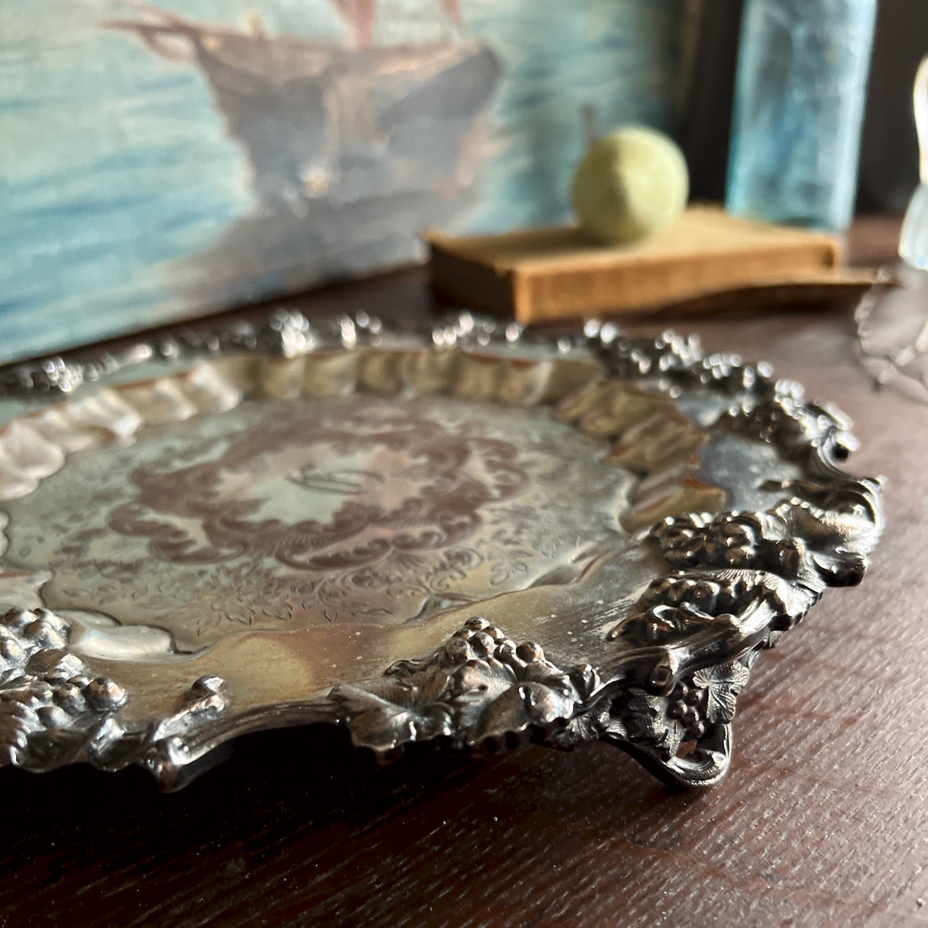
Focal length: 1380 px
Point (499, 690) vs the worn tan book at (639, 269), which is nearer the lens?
Pretty sure it's point (499, 690).
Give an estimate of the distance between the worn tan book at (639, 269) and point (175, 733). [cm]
It comes to 33.6 cm.
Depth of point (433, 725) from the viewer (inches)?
It's roughly 13.1 in from the lens.
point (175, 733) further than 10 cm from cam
Yes.
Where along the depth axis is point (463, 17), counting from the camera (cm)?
Roughly 65.7 cm.
